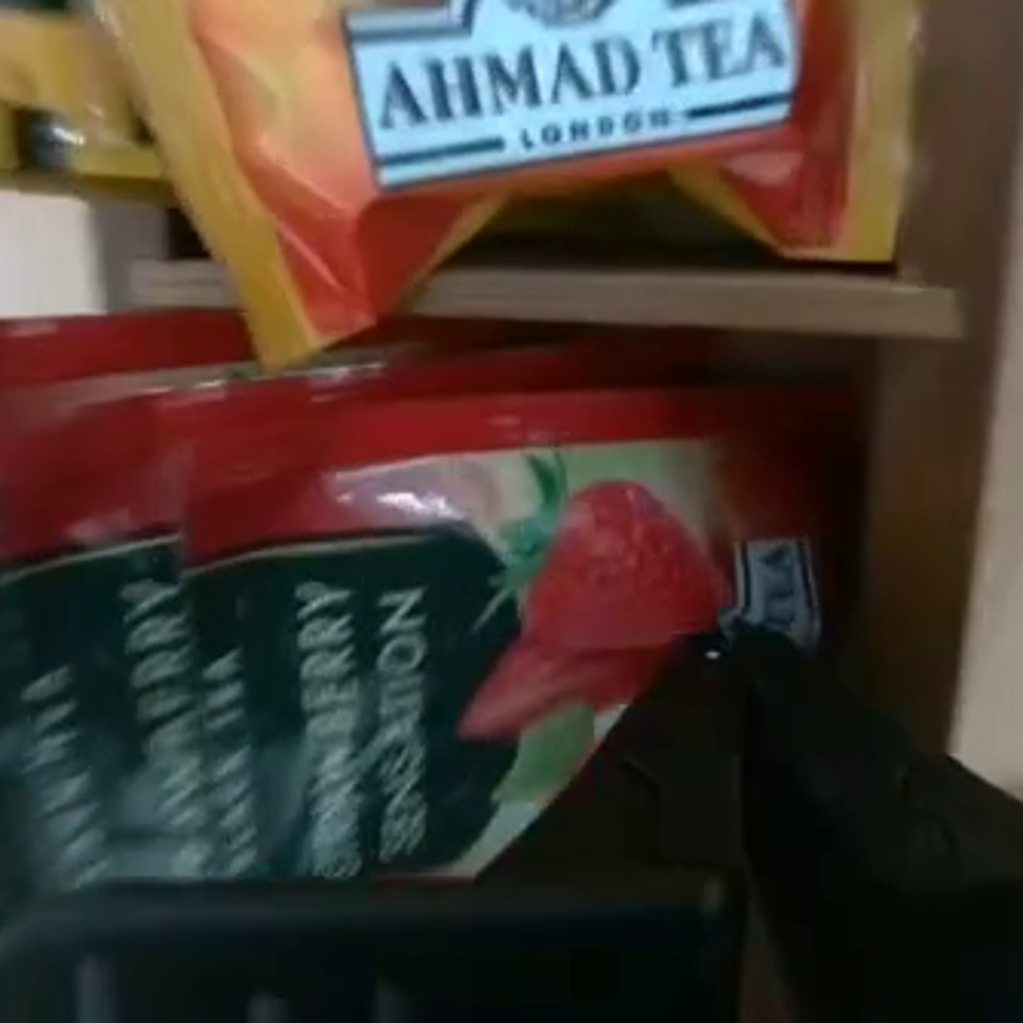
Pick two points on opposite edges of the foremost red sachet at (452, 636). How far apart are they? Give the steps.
True span ≈ 6.5 cm
Edge pixels: (204, 647), (822, 620)
Span in the image = √((822 - 204)² + (647 - 620)²) = 619 px
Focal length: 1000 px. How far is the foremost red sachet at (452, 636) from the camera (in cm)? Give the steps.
Depth = focal length · true span / span in the image = 1000 · 6.5 / 619 = 10.5 cm
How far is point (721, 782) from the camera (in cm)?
7.1
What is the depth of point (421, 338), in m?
0.097
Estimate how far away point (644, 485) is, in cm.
10.4
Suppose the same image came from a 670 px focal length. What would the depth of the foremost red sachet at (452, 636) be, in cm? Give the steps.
Depth = focal length · true span / span in the image = 670 · 6.5 / 619 = 7.0 cm
